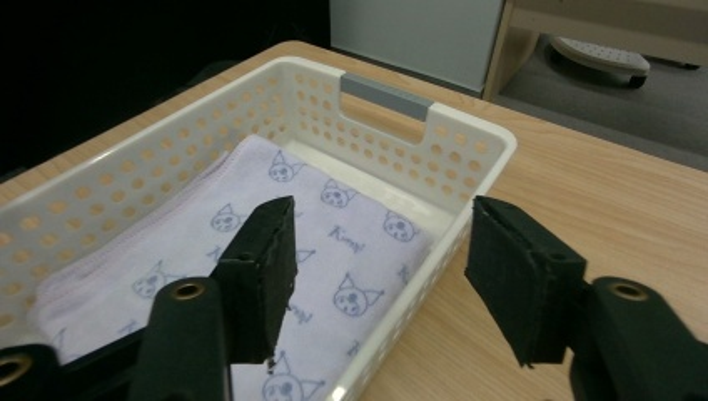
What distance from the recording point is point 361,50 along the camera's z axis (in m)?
1.492

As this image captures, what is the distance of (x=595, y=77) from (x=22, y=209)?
1.906 meters

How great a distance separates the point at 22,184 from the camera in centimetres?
33.4

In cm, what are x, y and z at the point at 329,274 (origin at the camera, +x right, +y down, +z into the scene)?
(-1.4, 4.6, 22.4)

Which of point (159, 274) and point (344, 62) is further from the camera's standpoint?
point (344, 62)

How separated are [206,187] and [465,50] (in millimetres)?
1263

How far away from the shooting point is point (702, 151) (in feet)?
4.001

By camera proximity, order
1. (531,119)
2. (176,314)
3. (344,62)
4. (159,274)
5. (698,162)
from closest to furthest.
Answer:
(176,314) → (159,274) → (531,119) → (344,62) → (698,162)

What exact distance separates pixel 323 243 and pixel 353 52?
56.21 inches

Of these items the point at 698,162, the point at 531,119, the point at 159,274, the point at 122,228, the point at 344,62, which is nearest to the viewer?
the point at 159,274

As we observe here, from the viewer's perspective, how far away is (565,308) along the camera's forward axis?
0.071 m

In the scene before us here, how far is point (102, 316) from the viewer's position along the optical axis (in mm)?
206

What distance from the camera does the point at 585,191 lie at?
30.4 cm

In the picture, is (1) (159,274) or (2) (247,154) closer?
(1) (159,274)

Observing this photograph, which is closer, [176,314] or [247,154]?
[176,314]

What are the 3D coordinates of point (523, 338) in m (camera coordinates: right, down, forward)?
(0.036, 0.030, 0.077)

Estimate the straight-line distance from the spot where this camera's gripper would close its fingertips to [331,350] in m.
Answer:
0.113

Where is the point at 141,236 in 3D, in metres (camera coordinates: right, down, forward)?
(-0.147, 0.025, 0.249)

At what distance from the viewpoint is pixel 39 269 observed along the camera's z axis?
222 mm

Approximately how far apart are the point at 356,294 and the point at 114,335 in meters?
0.135

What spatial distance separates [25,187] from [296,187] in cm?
26.4

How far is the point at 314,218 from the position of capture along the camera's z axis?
25.3 centimetres

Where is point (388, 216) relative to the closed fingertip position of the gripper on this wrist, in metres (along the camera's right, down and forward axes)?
(0.015, 0.005, 0.136)

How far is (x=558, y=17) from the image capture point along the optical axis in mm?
1119

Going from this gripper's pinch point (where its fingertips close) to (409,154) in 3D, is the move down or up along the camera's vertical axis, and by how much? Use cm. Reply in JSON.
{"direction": "up", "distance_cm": 4.2}

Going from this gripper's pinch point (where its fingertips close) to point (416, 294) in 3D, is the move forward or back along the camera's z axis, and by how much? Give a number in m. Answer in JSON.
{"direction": "forward", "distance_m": 0.043}

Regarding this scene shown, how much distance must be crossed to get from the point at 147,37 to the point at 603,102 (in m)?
1.597
